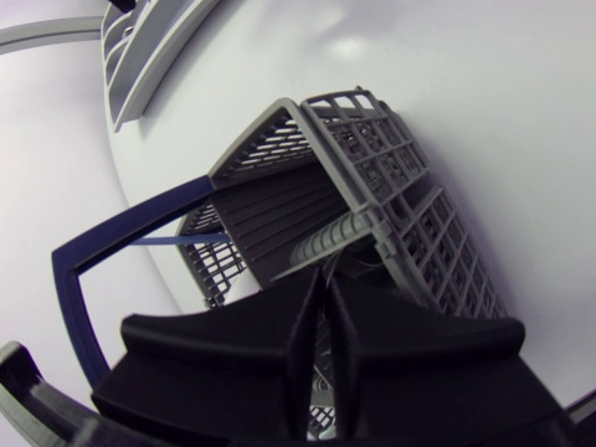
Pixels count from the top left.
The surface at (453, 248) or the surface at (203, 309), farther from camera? the surface at (203, 309)
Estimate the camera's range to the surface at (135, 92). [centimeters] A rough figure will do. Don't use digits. thirty-three centimetres
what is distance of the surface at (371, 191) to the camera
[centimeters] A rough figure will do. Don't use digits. nine centimetres
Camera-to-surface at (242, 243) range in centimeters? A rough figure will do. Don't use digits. fourteen centimetres
